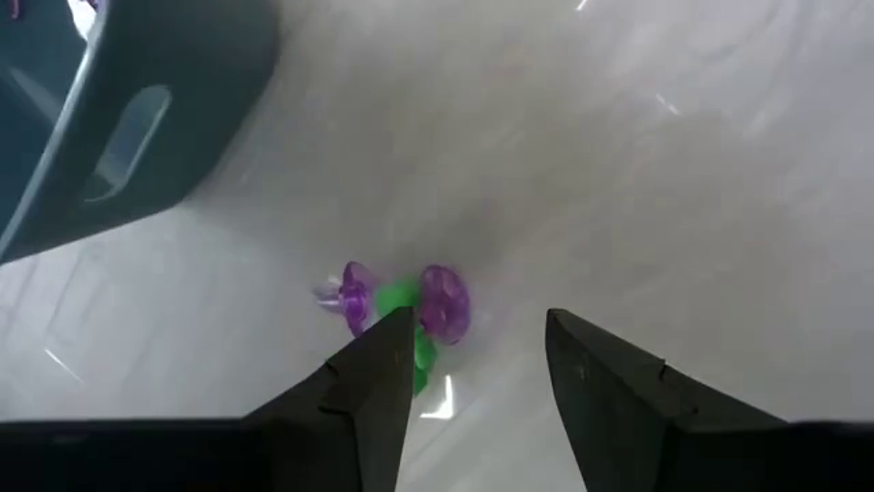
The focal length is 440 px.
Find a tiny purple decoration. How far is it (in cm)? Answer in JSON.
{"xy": [444, 308], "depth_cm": 13.2}
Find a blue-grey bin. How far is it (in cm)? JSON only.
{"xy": [104, 122], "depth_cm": 8.7}
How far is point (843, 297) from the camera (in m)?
0.106
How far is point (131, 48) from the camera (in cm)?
8.1
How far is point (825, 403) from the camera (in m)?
0.112
